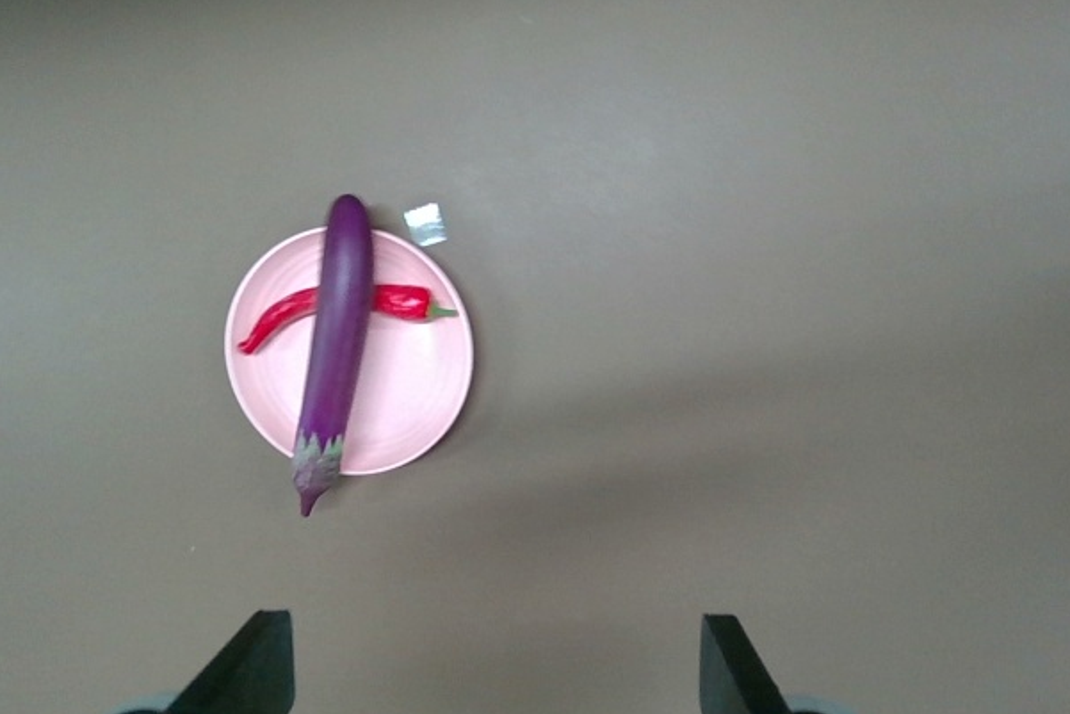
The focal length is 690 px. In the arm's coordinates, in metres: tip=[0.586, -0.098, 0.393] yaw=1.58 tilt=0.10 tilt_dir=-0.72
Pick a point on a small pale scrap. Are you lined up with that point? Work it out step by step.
Small pale scrap: pixel (428, 221)
Going straight down, the gripper lands at: (564, 363)
Gap right in the image ≈ -0.107 m
Gap up in the image ≈ 0.114 m
Image right, in the arm's axes = (cos(yaw), sin(yaw)) = (cos(1.58), sin(1.58)) = (-0.009, 1.000)
Image up, in the arm's axes = (-sin(yaw), cos(yaw)) = (-1.000, -0.009)
Move = gap right × image right + gap up × image up = -0.107 × (-0.009, 1.000) + 0.114 × (-1.000, -0.009) = (-0.113, -0.108) m
New position = tip + move = (0.586, -0.098) + (-0.113, -0.108) = (0.473, -0.206) m
Distance to move = √((-0.113)² + (-0.108)²) = 0.156 m
Lined up (within 0.02 m)? 0.156 ≥ 0.02, so no
